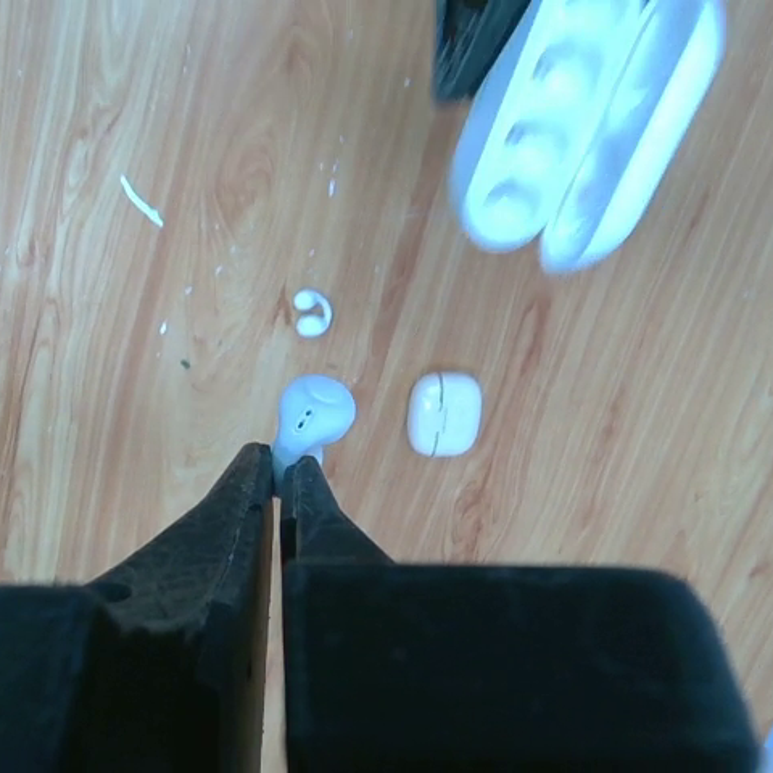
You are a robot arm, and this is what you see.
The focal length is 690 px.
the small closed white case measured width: 1.8 inches.
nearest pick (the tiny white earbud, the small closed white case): The tiny white earbud.
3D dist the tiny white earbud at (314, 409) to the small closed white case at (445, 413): 11.6 inches.
